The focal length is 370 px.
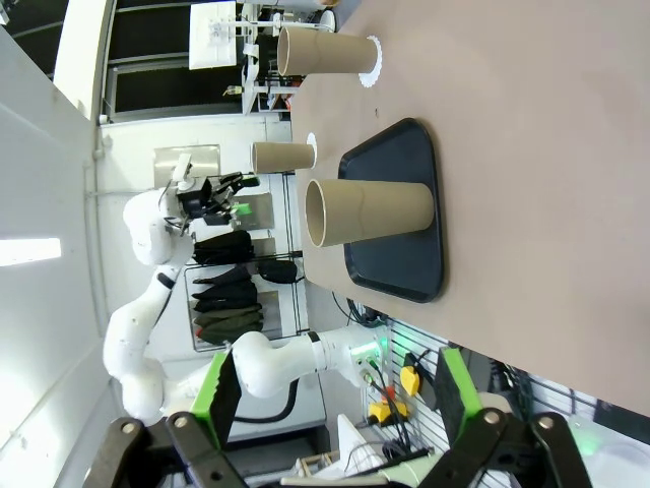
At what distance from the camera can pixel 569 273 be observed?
0.285m

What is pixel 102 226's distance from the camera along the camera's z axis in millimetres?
3590

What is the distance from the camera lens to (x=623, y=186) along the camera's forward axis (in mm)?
221

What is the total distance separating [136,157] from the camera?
3.689m

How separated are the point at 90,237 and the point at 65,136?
1.099m

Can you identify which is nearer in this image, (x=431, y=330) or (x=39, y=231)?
(x=431, y=330)

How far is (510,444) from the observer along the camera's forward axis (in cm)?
8.7

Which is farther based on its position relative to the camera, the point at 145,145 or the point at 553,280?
the point at 145,145

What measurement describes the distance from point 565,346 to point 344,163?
0.555 metres

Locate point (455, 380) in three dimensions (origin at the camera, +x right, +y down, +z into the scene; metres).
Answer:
(0.044, 0.043, 0.115)

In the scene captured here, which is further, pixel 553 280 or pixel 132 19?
pixel 132 19

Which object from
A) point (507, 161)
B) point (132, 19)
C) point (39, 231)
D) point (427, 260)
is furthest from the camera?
point (132, 19)

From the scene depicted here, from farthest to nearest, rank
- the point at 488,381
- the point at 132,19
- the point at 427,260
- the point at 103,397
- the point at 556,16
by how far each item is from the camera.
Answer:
the point at 132,19, the point at 103,397, the point at 488,381, the point at 427,260, the point at 556,16

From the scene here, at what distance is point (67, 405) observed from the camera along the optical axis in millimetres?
2209

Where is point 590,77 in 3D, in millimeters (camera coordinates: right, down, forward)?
(220, -147, 227)

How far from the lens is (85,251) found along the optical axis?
3207 millimetres

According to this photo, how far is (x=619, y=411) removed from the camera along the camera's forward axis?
0.323 m

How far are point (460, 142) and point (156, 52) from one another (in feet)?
14.729

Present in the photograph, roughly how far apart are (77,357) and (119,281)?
118.9 cm

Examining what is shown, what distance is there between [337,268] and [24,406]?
7.561 feet

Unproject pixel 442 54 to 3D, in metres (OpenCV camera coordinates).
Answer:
(0.148, -0.256, 0.410)

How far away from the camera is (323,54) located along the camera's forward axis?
1.739 feet

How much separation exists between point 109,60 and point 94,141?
1.025 metres
